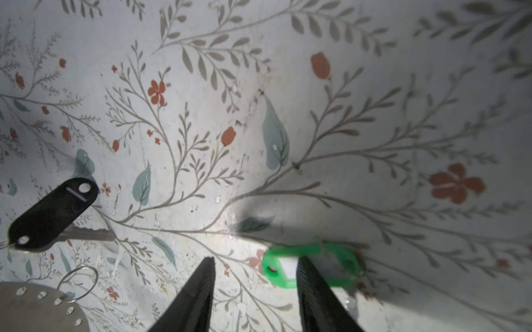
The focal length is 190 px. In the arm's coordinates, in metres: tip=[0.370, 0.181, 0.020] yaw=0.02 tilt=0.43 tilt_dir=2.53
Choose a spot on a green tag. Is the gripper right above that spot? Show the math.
Green tag: pixel (288, 267)
Spot straight below the gripper: (260, 253)
Gap right in the image ≈ 0.016 m
Gap up in the image ≈ -0.002 m
Image right, in the arm's axes = (cos(yaw), sin(yaw)) = (cos(0.02), sin(0.02)) = (1.000, 0.020)
Image up, in the arm's axes = (-sin(yaw), cos(yaw)) = (-0.020, 1.000)
Move = gap right × image right + gap up × image up = 0.016 × (1.000, 0.020) + (-0.002) × (-0.020, 1.000) = (0.016, -0.002) m
New position = tip + move = (0.370, 0.181) + (0.016, -0.002) = (0.386, 0.179) m
Distance to move = √(0.016² + (-0.002)²) = 0.016 m
Lined up (within 0.02 m)? 0.016 < 0.02, so yes
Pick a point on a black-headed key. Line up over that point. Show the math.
Black-headed key: pixel (52, 214)
Spot straight below the gripper: (260, 253)
Gap right in the image ≈ -0.144 m
Gap up in the image ≈ 0.009 m
Image right, in the arm's axes = (cos(yaw), sin(yaw)) = (cos(0.02), sin(0.02)) = (1.000, 0.020)
Image up, in the arm's axes = (-sin(yaw), cos(yaw)) = (-0.020, 1.000)
Move = gap right × image right + gap up × image up = -0.144 × (1.000, 0.020) + 0.009 × (-0.020, 1.000) = (-0.144, 0.006) m
New position = tip + move = (0.370, 0.181) + (-0.144, 0.006) = (0.226, 0.187) m
Distance to move = √((-0.144)² + 0.006²) = 0.144 m
Lined up to begin with (within 0.02 m)? 0.144 ≥ 0.02, so no
